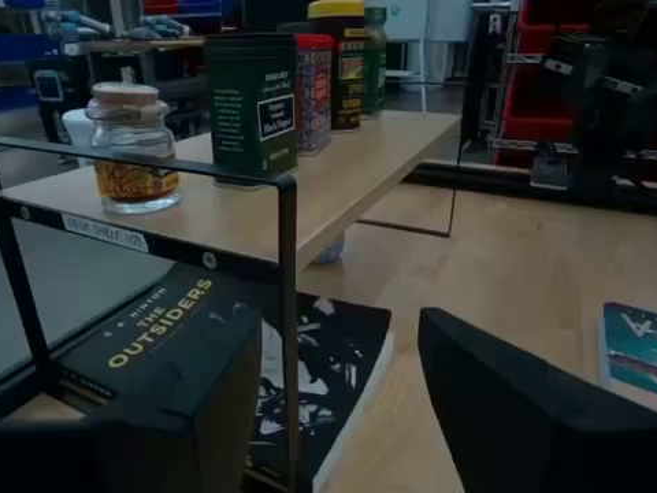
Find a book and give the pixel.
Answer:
(273,370)

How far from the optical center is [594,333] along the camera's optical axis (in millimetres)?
382

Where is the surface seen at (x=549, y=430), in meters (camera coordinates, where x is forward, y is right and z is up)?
(0.061, 0.030, -0.025)

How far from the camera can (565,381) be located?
7.0cm

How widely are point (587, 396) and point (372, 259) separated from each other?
437mm

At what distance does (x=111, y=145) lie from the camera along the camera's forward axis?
226mm

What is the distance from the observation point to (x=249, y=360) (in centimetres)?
8.7

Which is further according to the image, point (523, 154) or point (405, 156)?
point (523, 154)

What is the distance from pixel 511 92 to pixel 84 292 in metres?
2.023

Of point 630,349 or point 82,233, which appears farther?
point 630,349

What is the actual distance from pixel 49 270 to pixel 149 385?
7.845 ft

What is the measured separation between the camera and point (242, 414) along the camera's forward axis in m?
0.084

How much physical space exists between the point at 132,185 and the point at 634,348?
364 mm

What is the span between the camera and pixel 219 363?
0.072 m

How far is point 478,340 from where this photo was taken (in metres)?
0.086

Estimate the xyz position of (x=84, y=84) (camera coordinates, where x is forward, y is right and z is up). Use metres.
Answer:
(3.411, -1.954, 1.298)

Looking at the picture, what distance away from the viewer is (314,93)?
0.318 m

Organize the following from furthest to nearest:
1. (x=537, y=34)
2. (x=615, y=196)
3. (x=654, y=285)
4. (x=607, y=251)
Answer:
(x=537, y=34) → (x=615, y=196) → (x=607, y=251) → (x=654, y=285)
